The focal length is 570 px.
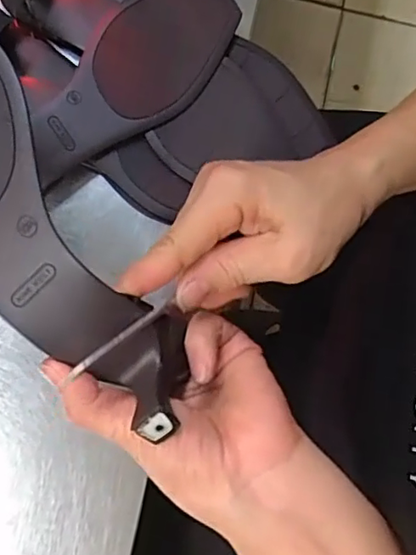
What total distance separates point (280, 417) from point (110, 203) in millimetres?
185

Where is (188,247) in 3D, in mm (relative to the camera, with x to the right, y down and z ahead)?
(-10, -16, 273)

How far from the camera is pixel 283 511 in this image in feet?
0.88

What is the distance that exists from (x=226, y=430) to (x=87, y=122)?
0.22 m

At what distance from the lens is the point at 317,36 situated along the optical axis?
4.252 ft

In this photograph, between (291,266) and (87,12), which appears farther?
(87,12)

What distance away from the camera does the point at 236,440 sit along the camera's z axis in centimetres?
27.1

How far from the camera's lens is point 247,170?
27.5 centimetres

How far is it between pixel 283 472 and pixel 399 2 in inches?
64.08

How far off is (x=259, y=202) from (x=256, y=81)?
0.16 m

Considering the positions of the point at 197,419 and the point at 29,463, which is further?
the point at 29,463

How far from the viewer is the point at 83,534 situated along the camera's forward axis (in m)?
0.37

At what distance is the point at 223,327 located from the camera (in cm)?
30.4

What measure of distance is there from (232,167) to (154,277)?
0.215 feet

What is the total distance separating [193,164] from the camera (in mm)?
384

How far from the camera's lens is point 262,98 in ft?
1.29

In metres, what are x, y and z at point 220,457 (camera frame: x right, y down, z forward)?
(0.004, 0.077, 0.269)

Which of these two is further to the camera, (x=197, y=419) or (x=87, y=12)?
(x=87, y=12)

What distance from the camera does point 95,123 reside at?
0.37 metres

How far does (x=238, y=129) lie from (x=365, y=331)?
15.6 centimetres

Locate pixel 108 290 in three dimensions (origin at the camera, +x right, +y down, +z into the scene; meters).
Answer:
(-0.046, 0.005, 0.262)
